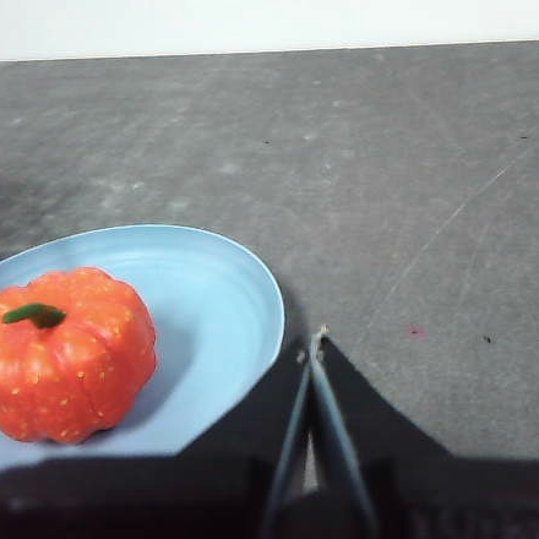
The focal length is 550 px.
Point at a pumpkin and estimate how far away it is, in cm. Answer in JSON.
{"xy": [58, 358], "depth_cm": 22.3}
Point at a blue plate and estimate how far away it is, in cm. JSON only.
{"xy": [212, 299], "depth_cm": 32.4}
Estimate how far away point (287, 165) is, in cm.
46.4
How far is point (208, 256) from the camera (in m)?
0.341
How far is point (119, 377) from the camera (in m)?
0.236
